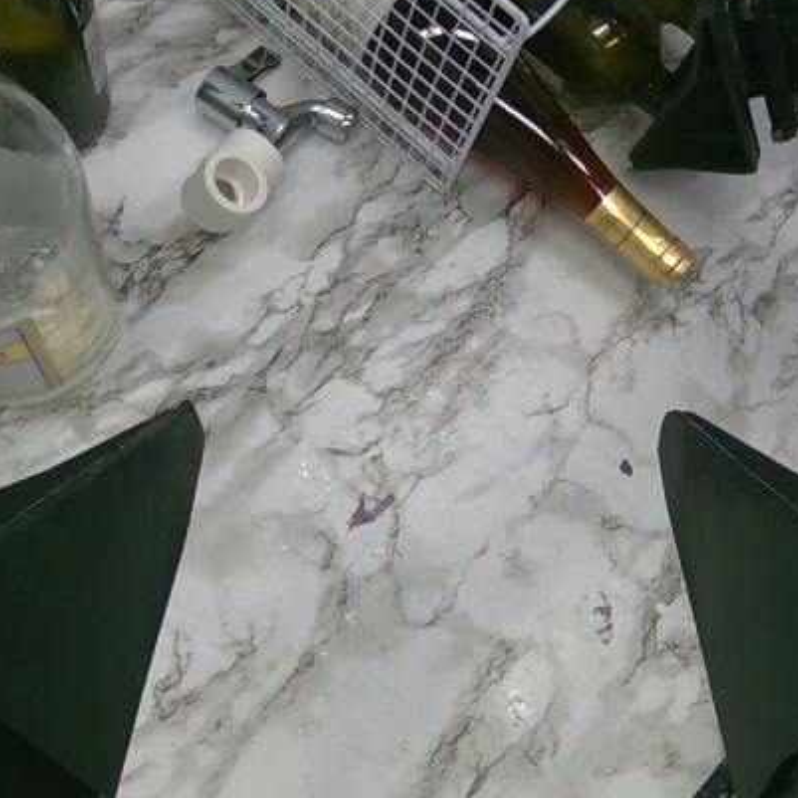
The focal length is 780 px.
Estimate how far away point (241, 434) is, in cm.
38.8
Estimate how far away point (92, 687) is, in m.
0.11
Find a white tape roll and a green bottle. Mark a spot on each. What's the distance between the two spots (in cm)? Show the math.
White tape roll: pixel (233, 180), depth ≈ 39.7 cm
Green bottle: pixel (598, 50), depth ≈ 47.2 cm
Gap in the image plane ≈ 21.9 cm
Depth gap = 47.2 − 39.7 = 7.5 cm
Distance = √(gap in the image plane² + depth gap²) = √(21.9² + 7.5²) = 23.1 cm
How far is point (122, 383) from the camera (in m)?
0.38
